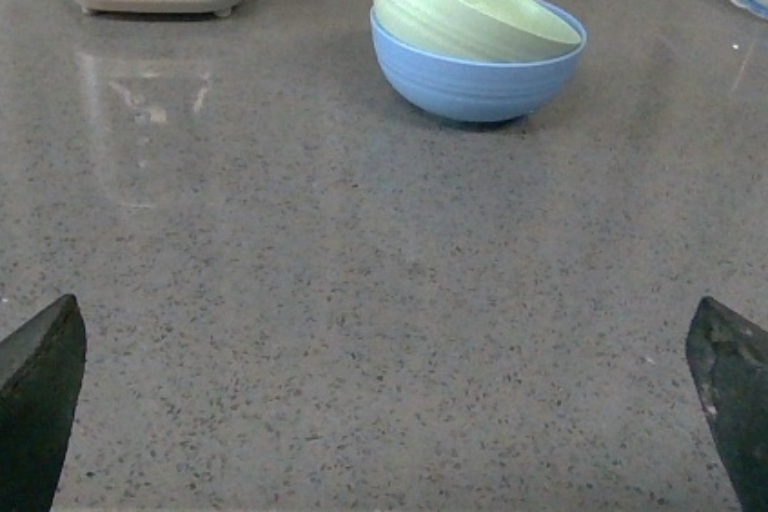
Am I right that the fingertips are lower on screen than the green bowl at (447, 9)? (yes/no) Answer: Yes.
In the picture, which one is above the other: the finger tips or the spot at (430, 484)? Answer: The finger tips appear above the spot at (430, 484) in the picture.
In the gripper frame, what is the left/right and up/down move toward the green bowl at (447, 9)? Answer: You'd move 6.6 centimeters to the right and 5.3 centimeters down.
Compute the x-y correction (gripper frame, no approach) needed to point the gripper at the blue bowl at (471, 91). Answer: In the end effector's frame, pointing the fingers straight at the blue bowl at (471, 91) calls for a shift of 8.3 centimeters to the right and 9.9 centimeters down.
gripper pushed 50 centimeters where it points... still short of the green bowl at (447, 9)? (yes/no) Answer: No
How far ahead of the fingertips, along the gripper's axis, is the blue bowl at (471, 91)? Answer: Roughly 30.5 centimeters.
